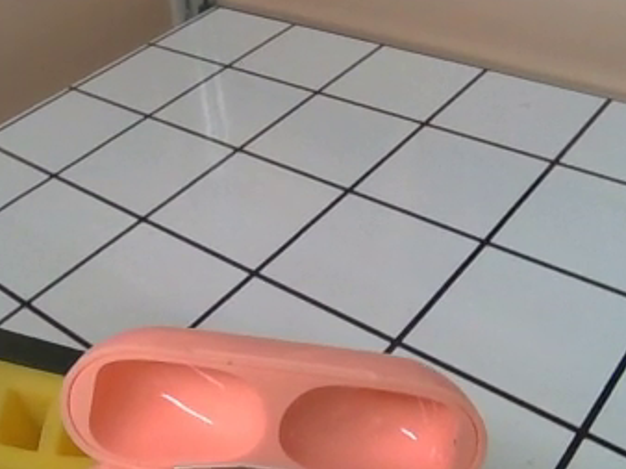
Pick the lid as your reference: is the white tile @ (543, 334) to the left or to the right in the frame? Answer: right
Is the white tile at a smaller or larger distance from the camera than the lid? Say closer or farther. Answer: farther
Is the white tile skinnier than 20 cm? Answer yes or no. Answer: yes
